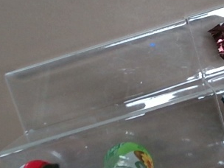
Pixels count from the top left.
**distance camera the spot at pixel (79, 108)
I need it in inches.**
15.3 inches

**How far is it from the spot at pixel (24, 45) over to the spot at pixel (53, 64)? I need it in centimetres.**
4.6 centimetres

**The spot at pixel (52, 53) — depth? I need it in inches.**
15.2 inches

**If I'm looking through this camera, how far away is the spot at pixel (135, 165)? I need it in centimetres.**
24.3 centimetres

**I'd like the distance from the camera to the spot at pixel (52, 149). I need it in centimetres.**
39.8 centimetres

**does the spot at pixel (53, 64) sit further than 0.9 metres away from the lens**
No

